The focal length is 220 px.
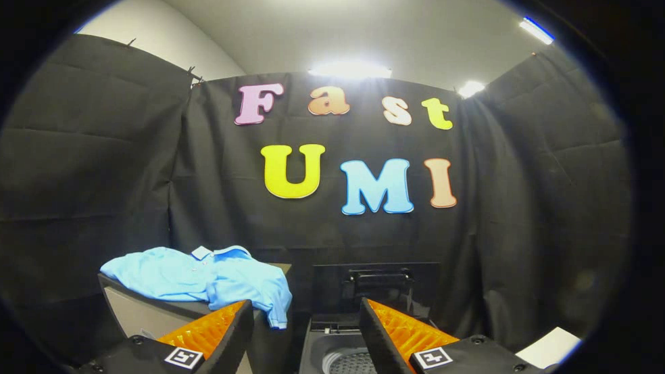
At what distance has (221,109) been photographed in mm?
1036

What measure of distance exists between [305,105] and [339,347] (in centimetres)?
125.0

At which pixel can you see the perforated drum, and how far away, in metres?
(350, 364), 0.425 metres

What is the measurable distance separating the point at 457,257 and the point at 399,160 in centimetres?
67.2

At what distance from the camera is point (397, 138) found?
3.596 ft

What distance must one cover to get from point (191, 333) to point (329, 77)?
1382 millimetres

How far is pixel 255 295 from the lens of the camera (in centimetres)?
25.9

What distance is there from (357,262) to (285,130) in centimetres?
85.7

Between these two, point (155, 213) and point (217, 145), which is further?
point (217, 145)

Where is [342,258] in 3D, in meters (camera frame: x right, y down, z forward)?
(0.053, 0.402, 1.021)

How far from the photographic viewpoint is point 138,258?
0.302 meters

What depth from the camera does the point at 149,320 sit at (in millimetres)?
197

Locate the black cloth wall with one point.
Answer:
(76, 166)

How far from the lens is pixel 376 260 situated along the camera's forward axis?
1.009m

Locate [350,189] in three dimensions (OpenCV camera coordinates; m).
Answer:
(0.087, 0.010, 1.059)

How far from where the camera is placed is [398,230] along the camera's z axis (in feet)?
3.350

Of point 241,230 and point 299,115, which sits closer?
point 241,230

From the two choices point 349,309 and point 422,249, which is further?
point 422,249

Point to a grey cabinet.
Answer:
(144, 315)

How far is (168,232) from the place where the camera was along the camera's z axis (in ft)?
2.853

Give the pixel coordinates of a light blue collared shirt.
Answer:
[201,279]
